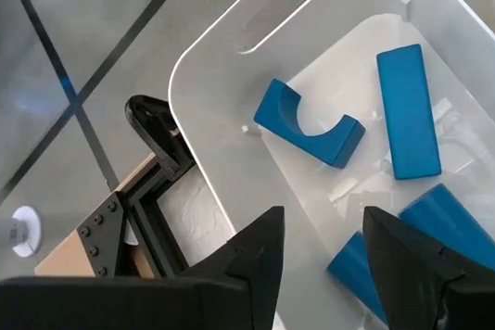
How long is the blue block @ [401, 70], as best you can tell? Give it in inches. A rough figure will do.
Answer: ~3 in
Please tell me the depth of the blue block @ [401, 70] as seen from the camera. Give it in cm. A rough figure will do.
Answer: ~17 cm
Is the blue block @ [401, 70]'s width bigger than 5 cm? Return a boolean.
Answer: false
